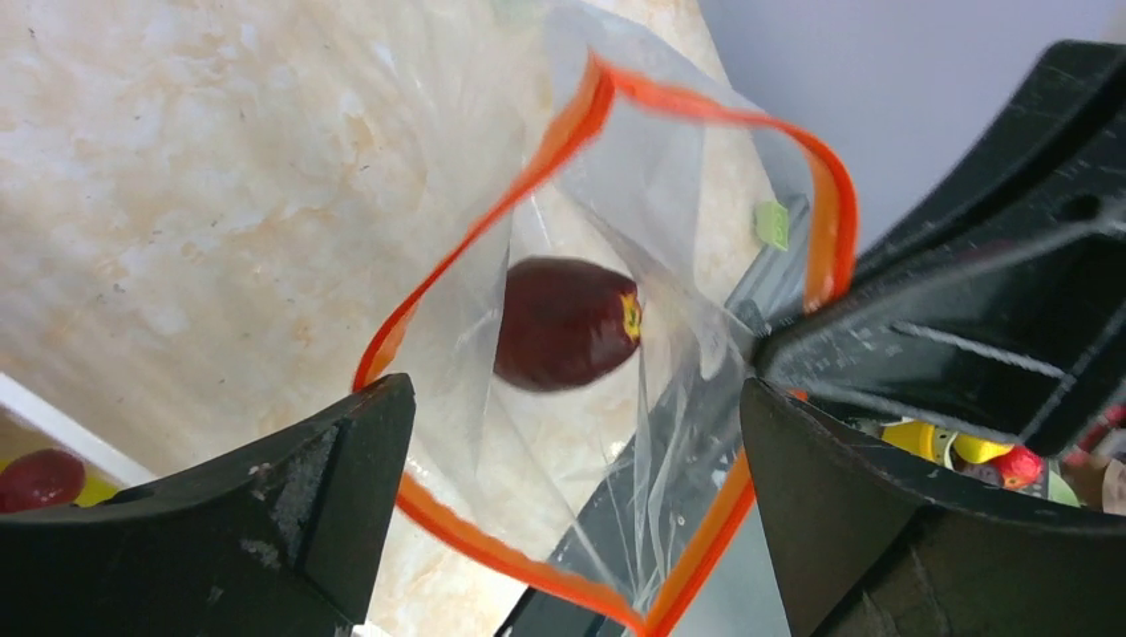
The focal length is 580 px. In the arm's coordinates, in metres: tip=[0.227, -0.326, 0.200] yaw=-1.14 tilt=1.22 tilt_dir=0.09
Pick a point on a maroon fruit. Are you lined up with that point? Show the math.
Maroon fruit: at (44, 477)
Going straight down, the gripper lands at: (317, 417)
Error right in the image: about -0.098 m
Error up in the image: about -0.023 m
Image right, in the arm's axes = (cos(yaw), sin(yaw)) = (cos(-1.14), sin(-1.14)) = (0.418, -0.909)
Image up, in the arm's axes = (-sin(yaw), cos(yaw)) = (0.909, 0.418)
Move = error right * image right + error up * image up = -0.098 * (0.418, -0.909) + (-0.023) * (0.909, 0.418) = (-0.062, 0.079) m
Goal = tip + move = (0.227, -0.326) + (-0.062, 0.079) = (0.165, -0.247) m
Length of the move = sqrt((-0.062)^2 + 0.079^2) = 0.100 m
Lined up (within 0.02 m)? 0.100 >= 0.02, so no
